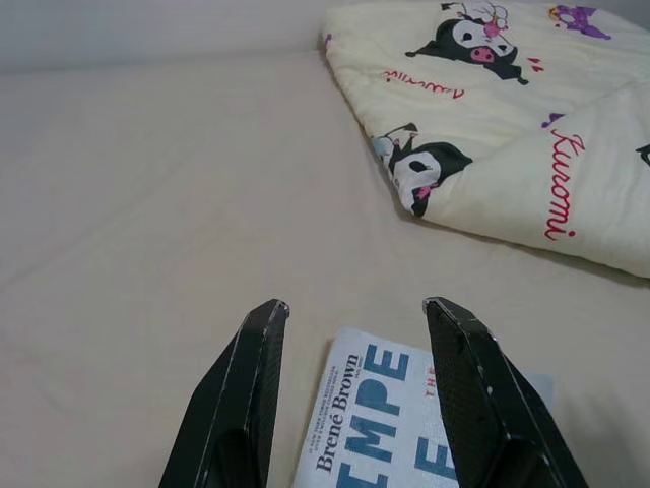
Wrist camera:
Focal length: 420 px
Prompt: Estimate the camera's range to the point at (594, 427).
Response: Around 38.5 centimeters

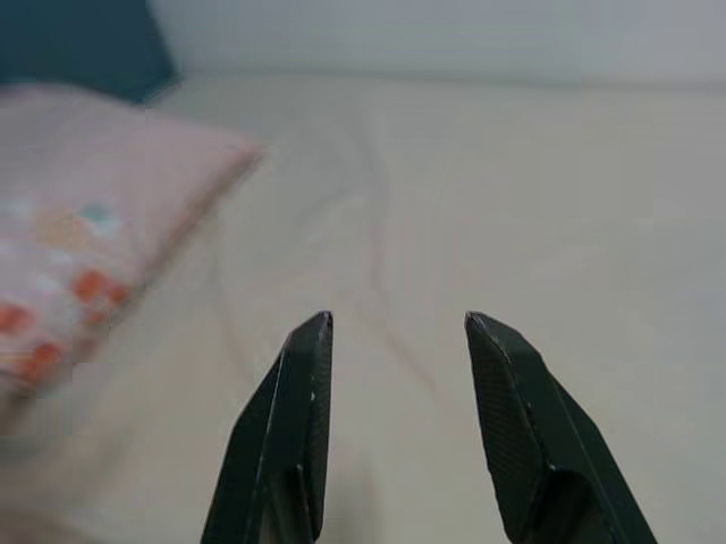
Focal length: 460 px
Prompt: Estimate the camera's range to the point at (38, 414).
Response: Around 46.0 centimeters

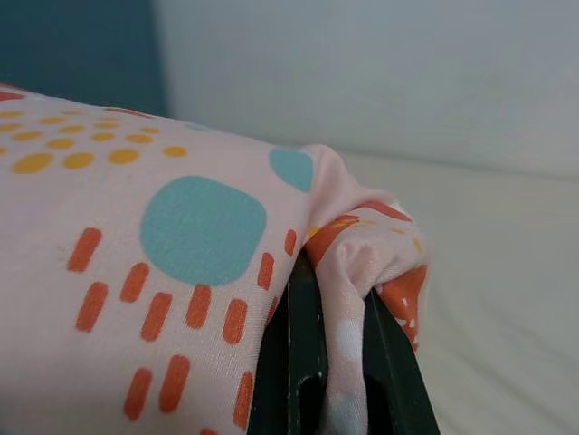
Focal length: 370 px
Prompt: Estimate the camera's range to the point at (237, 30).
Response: Around 81.4 centimeters

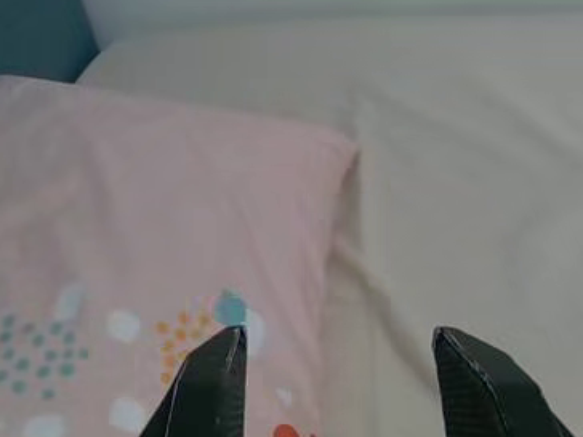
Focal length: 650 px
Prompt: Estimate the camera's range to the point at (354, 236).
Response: Around 57.2 centimeters

